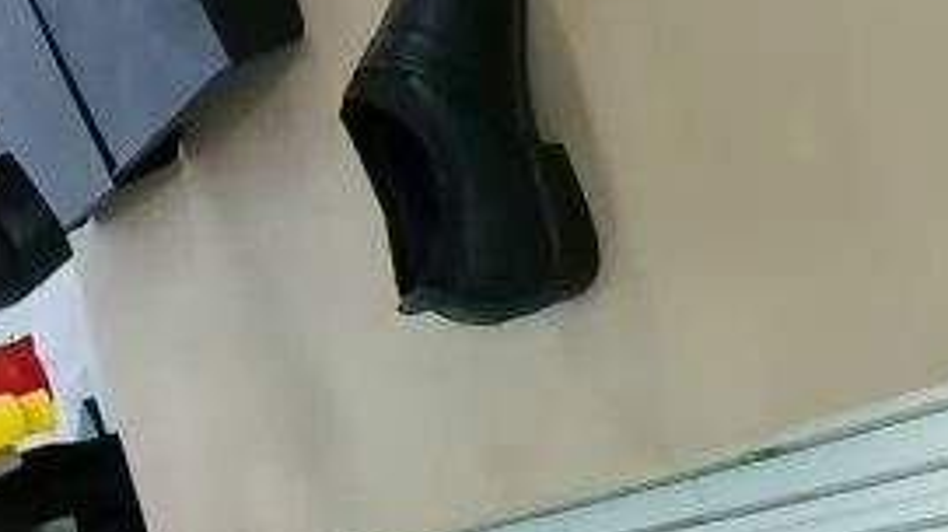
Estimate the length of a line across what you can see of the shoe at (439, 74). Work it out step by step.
Physical size ≈ 9.5 cm
Edges: (345, 101), (527, 51)
Apparent size = √((527 - 345)² + (101 - 51)²) = 189 px
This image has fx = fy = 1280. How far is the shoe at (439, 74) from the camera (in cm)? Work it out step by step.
Distance from the camera = focal length · physical size / apparent size = 1280 · 9.5 / 189 = 64.3 cm
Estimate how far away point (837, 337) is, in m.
0.531
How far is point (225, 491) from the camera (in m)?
1.024
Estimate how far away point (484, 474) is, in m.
0.741
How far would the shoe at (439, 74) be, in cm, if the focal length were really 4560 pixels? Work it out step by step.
Distance from the camera = focal length · physical size / apparent size = 4560 · 9.5 / 189 = 229.2 cm
